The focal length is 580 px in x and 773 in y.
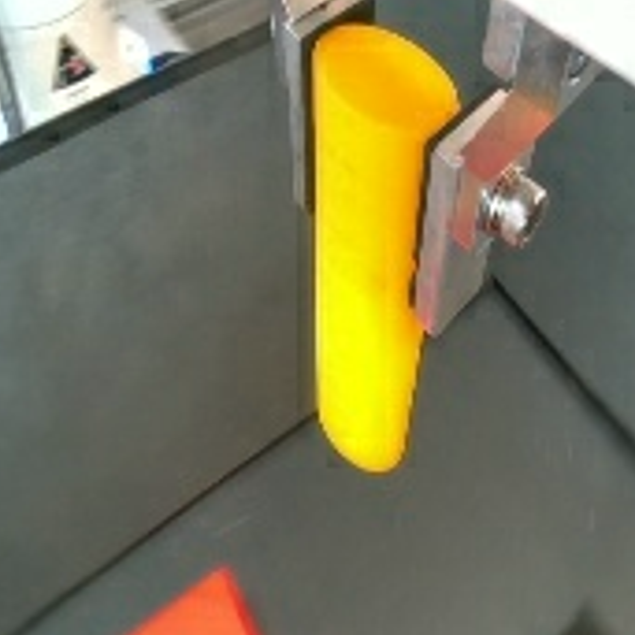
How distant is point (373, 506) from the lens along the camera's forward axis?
0.426 meters

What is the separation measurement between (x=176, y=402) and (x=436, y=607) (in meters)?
0.212

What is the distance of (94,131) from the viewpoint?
1.307ft

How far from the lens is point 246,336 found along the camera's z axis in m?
0.439

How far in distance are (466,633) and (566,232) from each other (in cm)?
26.1

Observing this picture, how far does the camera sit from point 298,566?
40.6 cm

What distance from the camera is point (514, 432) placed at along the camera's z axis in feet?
1.473

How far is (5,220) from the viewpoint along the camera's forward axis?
0.382 meters

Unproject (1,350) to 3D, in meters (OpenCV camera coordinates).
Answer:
(-0.203, 0.016, 0.382)

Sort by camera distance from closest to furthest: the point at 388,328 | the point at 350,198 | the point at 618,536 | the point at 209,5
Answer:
1. the point at 350,198
2. the point at 388,328
3. the point at 618,536
4. the point at 209,5

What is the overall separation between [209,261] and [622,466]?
13.04 inches

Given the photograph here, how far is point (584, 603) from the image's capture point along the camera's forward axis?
37.9cm

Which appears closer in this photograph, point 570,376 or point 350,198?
point 350,198

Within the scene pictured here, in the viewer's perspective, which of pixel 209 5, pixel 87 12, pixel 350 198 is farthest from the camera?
pixel 209 5

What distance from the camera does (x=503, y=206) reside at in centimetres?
10.4

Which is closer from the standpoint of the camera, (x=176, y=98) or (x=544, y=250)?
(x=176, y=98)

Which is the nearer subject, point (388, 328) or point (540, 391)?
point (388, 328)

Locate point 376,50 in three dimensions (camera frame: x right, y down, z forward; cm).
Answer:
(1.3, -4.2, 12.4)

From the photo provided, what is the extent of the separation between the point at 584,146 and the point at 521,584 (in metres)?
0.276

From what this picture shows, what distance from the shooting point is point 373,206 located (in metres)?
0.124

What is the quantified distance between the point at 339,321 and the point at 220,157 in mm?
298

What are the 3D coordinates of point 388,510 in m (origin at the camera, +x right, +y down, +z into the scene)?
(0.052, 0.107, 0.423)

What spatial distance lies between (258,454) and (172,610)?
0.402ft
